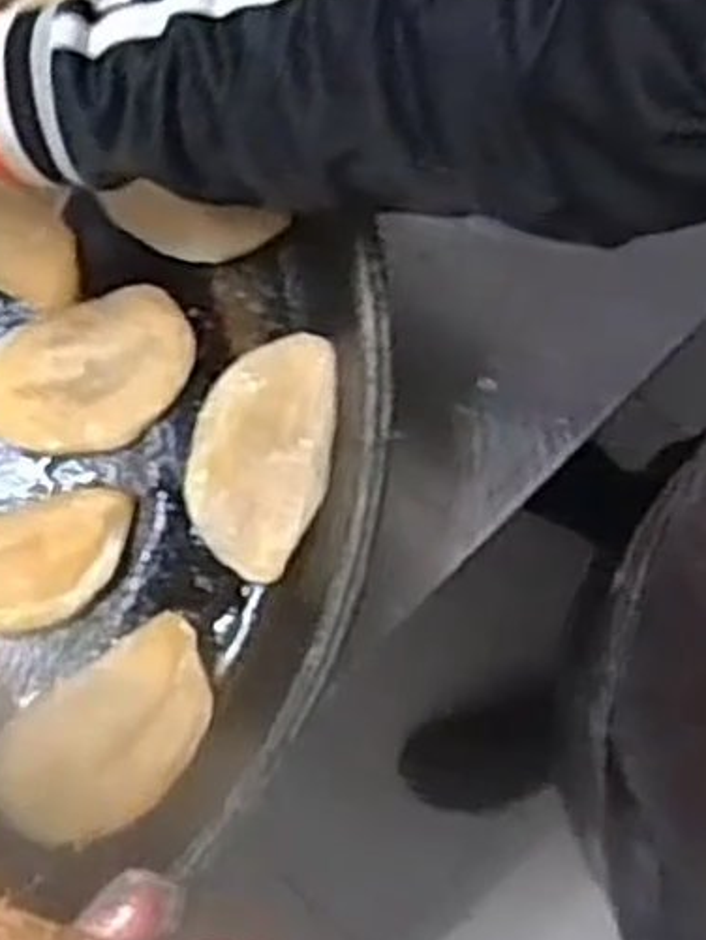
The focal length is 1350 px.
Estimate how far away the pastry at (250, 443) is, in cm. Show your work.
Edge pixels: (302, 331), (251, 583)
Actual span ≈ 10.6 cm
Span in the image = √((302 − 251)² + (583 − 331)²) = 257 px
Distance = focal length × actual span ÷ span in the image = 1350 × 10.6 ÷ 257 = 55.7 cm
